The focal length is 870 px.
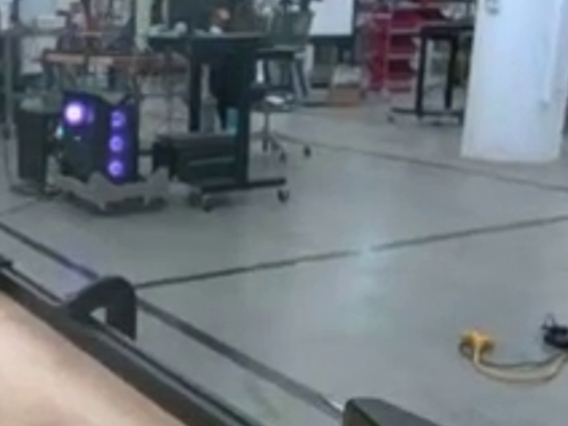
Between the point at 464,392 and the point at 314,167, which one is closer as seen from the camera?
the point at 464,392

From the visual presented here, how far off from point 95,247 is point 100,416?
365.0 centimetres

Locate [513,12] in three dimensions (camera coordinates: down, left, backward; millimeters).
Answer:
(-1166, -1287, -5637)

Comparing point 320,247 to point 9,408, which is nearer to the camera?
point 9,408

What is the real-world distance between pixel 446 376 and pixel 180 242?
70.74 inches

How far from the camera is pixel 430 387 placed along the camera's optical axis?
281.5cm

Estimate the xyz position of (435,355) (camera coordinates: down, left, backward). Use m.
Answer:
(0.481, -0.487, -3.073)

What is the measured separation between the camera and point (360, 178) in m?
5.809

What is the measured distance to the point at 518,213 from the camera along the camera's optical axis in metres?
5.129

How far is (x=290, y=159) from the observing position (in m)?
6.088

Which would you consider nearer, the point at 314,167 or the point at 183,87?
the point at 183,87

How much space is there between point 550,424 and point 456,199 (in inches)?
113.21

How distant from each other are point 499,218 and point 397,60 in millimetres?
1807

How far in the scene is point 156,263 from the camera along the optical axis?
3930mm

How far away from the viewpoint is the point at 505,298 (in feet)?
12.277

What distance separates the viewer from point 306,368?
9.459 ft

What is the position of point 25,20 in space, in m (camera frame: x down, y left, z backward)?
(-1.253, 1.662, -5.497)

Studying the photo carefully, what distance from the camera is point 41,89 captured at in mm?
5272

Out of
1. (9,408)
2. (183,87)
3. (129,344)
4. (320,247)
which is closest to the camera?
(9,408)

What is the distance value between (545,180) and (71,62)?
299.3cm

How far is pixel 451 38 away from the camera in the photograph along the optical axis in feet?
20.970

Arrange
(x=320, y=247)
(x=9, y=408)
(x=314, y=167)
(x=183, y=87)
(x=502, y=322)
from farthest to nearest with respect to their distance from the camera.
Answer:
(x=314, y=167), (x=183, y=87), (x=320, y=247), (x=502, y=322), (x=9, y=408)

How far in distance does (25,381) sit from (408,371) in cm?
242.8
